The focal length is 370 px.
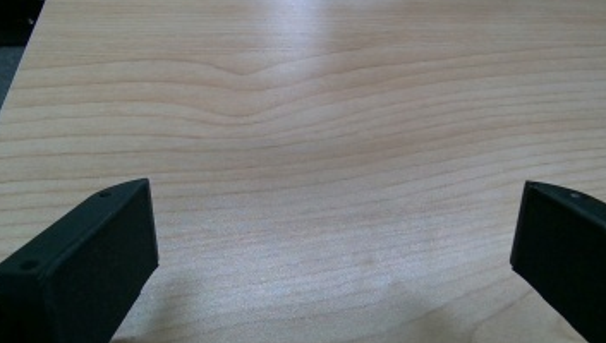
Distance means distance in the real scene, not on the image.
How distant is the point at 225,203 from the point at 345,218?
4.1cm

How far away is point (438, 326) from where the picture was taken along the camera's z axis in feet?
0.35

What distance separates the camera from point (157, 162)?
0.432ft

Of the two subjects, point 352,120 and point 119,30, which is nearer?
point 352,120

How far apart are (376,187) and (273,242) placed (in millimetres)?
42

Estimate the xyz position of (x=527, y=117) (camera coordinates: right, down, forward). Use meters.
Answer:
(0.097, -0.023, 0.161)

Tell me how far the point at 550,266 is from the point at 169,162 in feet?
0.38

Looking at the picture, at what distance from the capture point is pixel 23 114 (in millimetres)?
139

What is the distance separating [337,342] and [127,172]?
8.8 cm

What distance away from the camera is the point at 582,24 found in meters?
0.21

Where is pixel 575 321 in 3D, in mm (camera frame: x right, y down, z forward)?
(55, 30, 75)

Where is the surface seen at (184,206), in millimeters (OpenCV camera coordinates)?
(-39, 12, 122)

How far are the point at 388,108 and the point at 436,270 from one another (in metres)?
0.07

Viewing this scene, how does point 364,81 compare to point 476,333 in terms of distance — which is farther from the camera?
point 364,81

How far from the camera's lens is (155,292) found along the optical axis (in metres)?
0.11

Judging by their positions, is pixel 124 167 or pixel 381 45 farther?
pixel 381 45

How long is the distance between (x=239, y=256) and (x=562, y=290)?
8.2 centimetres

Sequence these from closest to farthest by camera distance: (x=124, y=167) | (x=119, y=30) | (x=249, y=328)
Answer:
(x=249, y=328) → (x=124, y=167) → (x=119, y=30)

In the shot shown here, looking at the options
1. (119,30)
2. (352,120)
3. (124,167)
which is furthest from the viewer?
(119,30)

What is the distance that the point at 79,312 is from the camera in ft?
0.20

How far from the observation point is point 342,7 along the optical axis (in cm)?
19.8

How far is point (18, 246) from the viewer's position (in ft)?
0.36

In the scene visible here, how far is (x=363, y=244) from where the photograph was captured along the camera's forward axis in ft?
0.40
